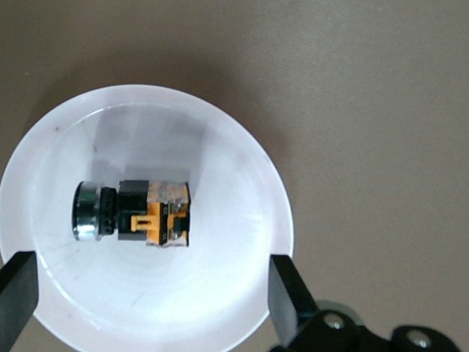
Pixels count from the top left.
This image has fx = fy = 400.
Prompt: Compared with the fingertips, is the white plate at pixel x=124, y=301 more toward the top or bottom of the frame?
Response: bottom

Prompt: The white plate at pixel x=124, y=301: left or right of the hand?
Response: left

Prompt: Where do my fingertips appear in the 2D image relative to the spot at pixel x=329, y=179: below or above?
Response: below

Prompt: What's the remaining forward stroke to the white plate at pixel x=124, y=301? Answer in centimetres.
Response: 9.6

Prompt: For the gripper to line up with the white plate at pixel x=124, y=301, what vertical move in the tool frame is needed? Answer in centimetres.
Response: down 7.5

